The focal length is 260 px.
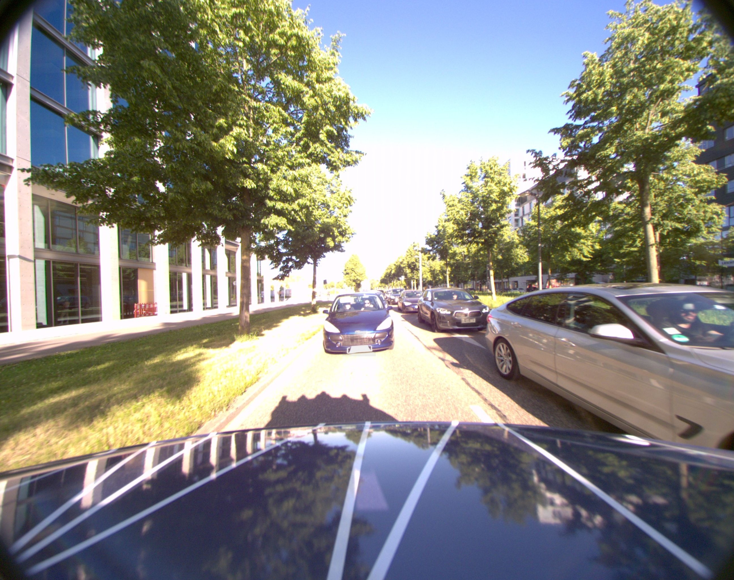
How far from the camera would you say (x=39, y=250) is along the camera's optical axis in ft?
42.3

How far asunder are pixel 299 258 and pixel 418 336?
9720 mm

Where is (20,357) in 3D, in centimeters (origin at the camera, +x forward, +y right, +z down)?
(714, -963, 179)

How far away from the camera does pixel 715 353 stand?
2.36 metres

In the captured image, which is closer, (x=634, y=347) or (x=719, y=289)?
(x=634, y=347)

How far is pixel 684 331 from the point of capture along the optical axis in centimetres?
272

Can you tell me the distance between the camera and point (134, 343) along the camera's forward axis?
30.0ft

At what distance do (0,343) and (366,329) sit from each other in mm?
13102

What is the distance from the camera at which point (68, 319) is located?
1793 cm

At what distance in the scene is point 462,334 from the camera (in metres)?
8.79

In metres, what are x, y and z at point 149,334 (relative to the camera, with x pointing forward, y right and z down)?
(10.71, -9.08, 1.74)

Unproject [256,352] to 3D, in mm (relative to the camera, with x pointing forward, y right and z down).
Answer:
(6730, -2917, 1555)

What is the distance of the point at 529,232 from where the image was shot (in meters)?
30.3

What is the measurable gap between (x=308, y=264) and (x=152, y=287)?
11.8m

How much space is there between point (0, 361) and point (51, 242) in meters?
10.6

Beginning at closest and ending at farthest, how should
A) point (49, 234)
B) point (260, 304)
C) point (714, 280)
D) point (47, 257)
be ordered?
point (47, 257) → point (49, 234) → point (260, 304) → point (714, 280)

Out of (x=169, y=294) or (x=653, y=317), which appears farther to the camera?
(x=169, y=294)

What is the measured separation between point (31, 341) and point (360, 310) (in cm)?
1191

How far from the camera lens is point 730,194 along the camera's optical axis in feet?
104

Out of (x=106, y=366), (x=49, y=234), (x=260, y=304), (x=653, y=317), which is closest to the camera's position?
(x=653, y=317)

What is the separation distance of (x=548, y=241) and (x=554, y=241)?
0.45m

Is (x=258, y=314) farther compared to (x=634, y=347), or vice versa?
(x=258, y=314)

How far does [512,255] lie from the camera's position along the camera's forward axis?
35596 millimetres
